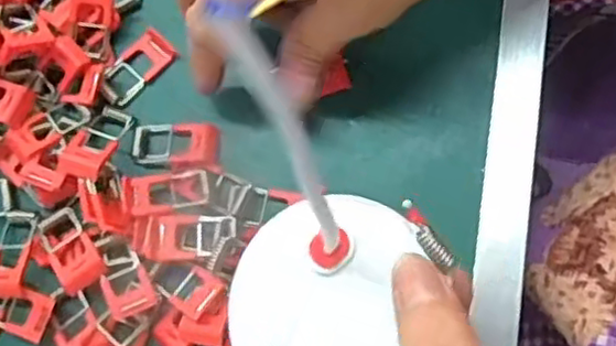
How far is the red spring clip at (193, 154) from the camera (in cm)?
31.4
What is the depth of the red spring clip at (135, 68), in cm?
32.6
